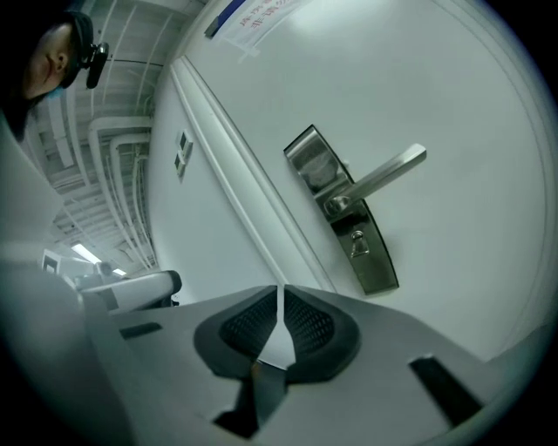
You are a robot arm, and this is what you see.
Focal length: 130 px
Q: what is distance between the lever handle located at (x=388, y=174) and point (x=201, y=132)
A: About 0.430 m.
Q: Checking: how far is the silver lock plate located at (x=340, y=209) from my camera right now?
A: About 0.152 m.
Q: What depth would a depth sensor at the camera report for the small key located at (x=355, y=246)?
A: About 0.200 m.
Q: At what distance from the camera does the lever handle located at (x=388, y=174) appear?
A: About 0.110 m.
Q: Looking at this photo, is point (x=300, y=206) or point (x=198, y=175) farther from where the picture was taken?
A: Point (x=198, y=175).
Q: Check: point (x=221, y=227) nearer than 0.18 m to camera?
A: No.
Q: How far does point (x=256, y=106) lie from the point of view of this shot?
A: About 0.217 m.
Q: Depth of point (x=293, y=260) from the viewer?
A: About 0.280 m.
